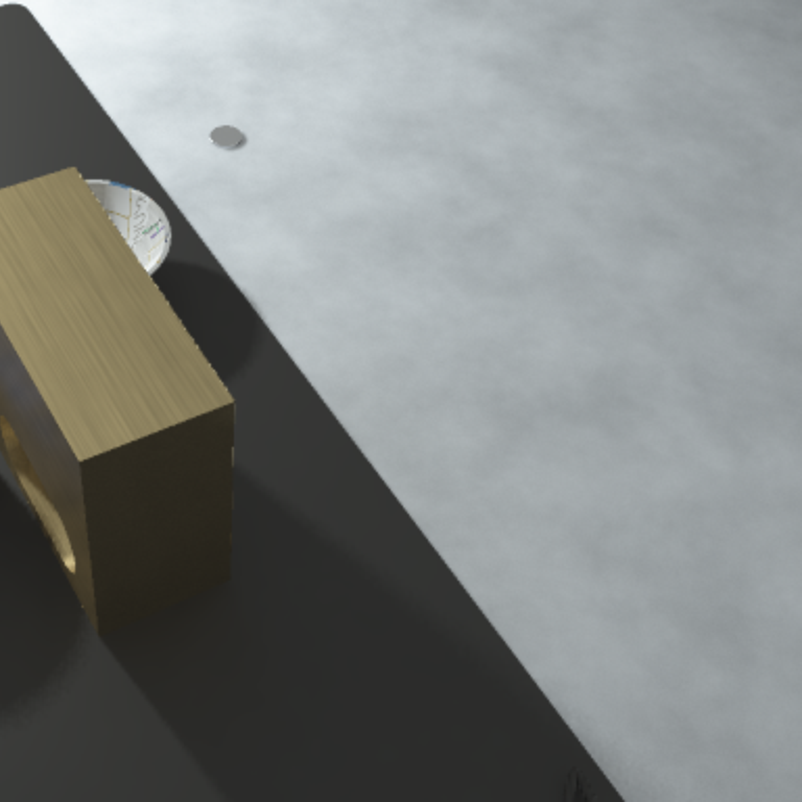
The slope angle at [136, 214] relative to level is 52 degrees.
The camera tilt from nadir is 41 degrees.
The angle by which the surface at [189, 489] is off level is 90 degrees.
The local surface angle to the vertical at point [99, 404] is 90 degrees.
